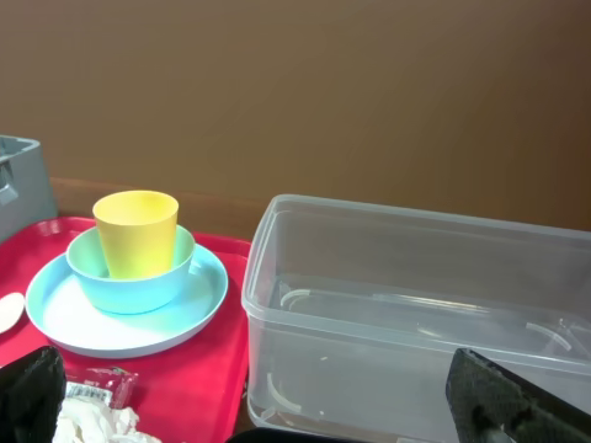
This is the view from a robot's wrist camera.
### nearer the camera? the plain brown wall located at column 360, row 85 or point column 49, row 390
Going with point column 49, row 390.

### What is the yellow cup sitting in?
A light blue bowl

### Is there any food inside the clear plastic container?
No, it looks empty.

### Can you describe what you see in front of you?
A red tray holding stacked dishes, a crumpled white napkin and a wrapper sits beside an empty clear plastic container, with a brown surface behind them.

